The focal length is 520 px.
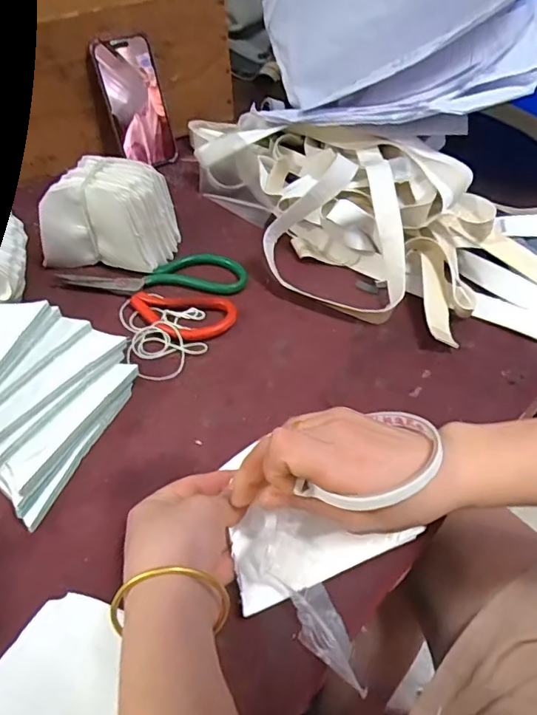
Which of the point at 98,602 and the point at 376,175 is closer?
the point at 98,602

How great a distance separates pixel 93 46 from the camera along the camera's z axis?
1.941ft

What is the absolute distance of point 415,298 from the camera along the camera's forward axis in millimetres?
518

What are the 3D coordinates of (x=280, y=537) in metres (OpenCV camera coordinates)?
(0.008, 0.115, 0.335)

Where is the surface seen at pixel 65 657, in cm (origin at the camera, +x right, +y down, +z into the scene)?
(-11.9, 17.6, 30.7)

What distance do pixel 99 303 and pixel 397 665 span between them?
48.2 cm

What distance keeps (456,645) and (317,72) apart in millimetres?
680

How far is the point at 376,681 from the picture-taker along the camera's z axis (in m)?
0.536

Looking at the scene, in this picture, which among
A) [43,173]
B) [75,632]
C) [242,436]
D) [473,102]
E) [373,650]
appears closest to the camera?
[75,632]

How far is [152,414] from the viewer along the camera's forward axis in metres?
0.421

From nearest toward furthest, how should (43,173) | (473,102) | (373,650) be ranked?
(473,102) → (373,650) → (43,173)

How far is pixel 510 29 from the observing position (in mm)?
522

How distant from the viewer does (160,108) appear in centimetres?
65.7

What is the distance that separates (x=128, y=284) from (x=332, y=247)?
214 mm

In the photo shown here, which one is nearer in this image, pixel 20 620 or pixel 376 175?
pixel 20 620

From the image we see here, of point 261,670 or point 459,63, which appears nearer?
point 261,670

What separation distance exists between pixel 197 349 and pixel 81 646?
244 millimetres

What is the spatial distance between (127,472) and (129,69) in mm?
490

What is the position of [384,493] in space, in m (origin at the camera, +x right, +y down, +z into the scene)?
(0.061, 0.072, 0.277)

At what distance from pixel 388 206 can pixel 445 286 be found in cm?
9.4

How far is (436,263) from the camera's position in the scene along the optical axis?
20.05 inches

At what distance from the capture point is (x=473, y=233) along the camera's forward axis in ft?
1.624

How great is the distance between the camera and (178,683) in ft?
0.683
